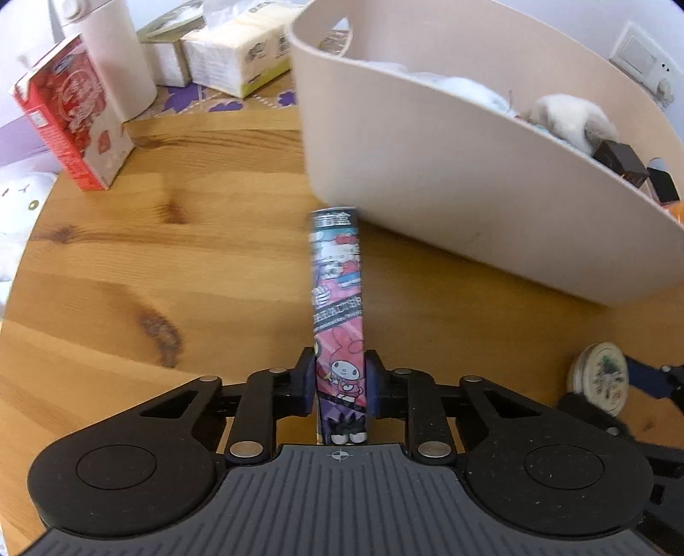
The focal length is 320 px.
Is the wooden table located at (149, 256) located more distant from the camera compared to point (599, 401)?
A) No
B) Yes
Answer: B
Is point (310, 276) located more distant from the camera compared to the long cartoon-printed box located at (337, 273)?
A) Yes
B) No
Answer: A
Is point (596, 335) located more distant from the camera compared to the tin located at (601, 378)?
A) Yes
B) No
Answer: A
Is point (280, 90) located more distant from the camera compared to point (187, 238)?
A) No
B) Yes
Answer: B
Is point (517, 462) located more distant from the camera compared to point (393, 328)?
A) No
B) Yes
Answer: A
